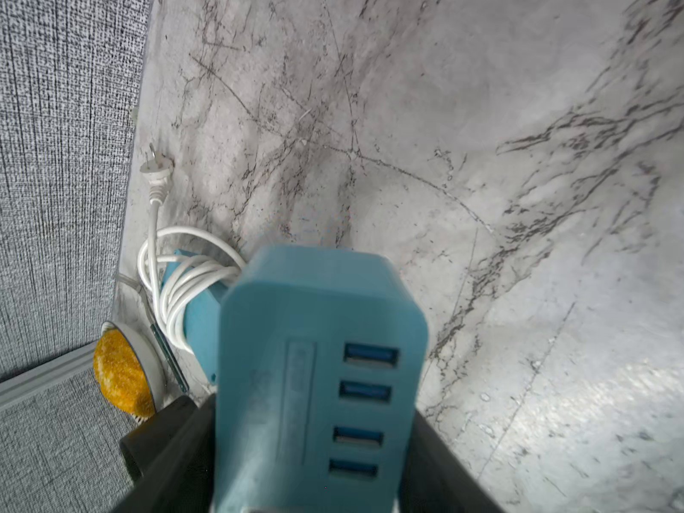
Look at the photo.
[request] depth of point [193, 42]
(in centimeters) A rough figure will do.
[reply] 26 cm or so.
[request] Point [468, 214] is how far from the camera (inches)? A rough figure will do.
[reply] It's roughly 7 in from the lens.
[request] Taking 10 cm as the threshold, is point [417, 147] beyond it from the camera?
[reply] yep
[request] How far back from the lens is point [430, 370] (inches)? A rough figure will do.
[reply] 8 in.
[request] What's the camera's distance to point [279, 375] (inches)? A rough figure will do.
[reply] Roughly 3 in.
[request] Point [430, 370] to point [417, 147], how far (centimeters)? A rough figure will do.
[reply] Close to 14 cm.
